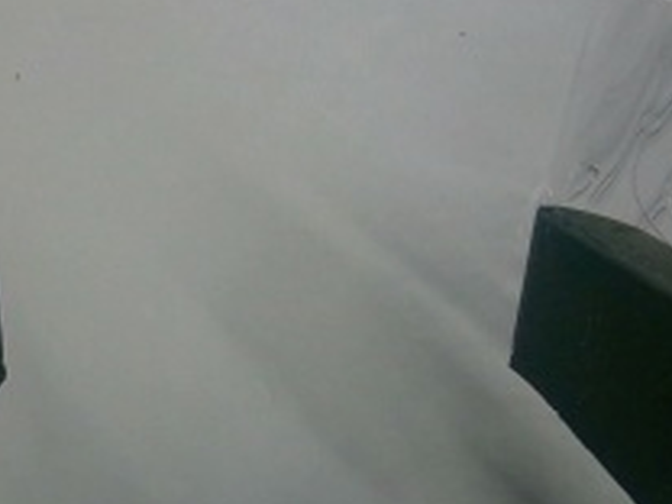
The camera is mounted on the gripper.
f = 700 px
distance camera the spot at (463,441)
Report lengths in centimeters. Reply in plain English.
The camera is separated from the spot at (463,441) by 12.8 centimeters.
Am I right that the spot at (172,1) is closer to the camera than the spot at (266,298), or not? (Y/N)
N
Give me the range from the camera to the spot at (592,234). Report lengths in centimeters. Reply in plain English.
In camera coordinates, the spot at (592,234) has a depth of 9.5 centimeters.
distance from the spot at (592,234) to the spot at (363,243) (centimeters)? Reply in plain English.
The distance from the spot at (592,234) to the spot at (363,243) is 5.7 centimeters.
